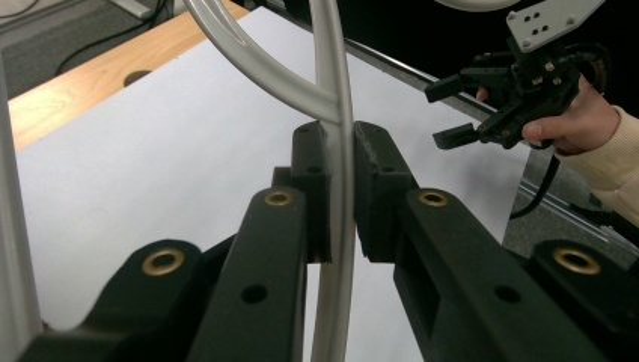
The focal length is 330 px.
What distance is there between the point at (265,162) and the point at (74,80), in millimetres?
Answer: Roughly 309 mm.
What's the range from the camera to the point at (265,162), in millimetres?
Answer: Roughly 394 mm.
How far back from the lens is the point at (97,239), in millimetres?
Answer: Roughly 313 mm.
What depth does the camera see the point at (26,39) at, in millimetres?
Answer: Roughly 1447 mm.
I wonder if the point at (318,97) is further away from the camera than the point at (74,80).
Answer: No.
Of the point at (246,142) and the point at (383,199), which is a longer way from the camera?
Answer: The point at (246,142).
